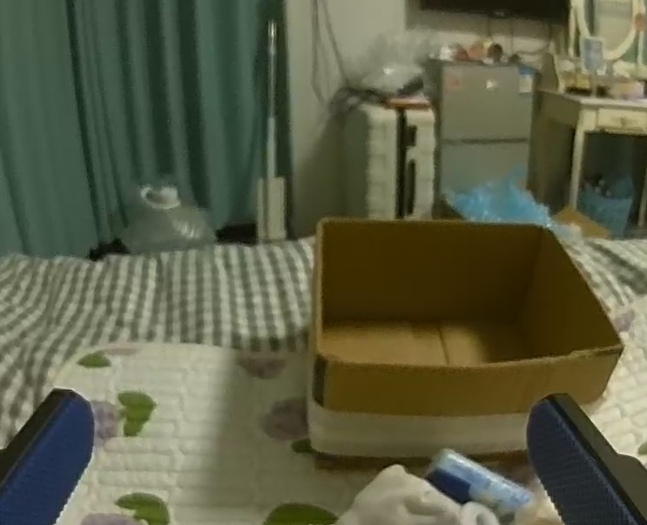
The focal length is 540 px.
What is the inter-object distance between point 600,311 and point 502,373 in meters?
0.094

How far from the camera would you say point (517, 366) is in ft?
1.042

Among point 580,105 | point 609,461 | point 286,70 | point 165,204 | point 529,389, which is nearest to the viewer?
point 609,461

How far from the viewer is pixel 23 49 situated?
1.460 metres

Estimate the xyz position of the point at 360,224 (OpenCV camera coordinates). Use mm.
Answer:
(32, -33, 468)

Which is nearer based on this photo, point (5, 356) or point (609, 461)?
point (609, 461)

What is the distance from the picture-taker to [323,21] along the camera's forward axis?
2.018m

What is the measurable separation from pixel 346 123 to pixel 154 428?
1.819 metres

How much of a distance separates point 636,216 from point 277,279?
2.413m

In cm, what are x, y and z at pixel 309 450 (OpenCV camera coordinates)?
(-1.0, 14.3, 39.3)

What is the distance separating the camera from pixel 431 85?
6.060 feet

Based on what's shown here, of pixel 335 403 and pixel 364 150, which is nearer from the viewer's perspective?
pixel 335 403

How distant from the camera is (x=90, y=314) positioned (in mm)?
539

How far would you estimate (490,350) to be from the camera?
45.4 centimetres

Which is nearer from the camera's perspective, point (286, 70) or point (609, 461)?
point (609, 461)

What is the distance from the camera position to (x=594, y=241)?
674 mm

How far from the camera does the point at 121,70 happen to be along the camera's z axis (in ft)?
6.611

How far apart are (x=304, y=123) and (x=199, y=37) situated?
1.841ft

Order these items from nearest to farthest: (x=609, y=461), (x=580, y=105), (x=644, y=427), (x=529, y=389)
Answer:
(x=609, y=461), (x=529, y=389), (x=644, y=427), (x=580, y=105)

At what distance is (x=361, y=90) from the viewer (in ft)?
6.647

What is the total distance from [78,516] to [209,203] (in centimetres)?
204.7

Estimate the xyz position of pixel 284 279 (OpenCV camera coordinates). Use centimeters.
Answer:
(-4.3, 1.8, 59.5)

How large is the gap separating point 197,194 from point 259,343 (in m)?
1.900
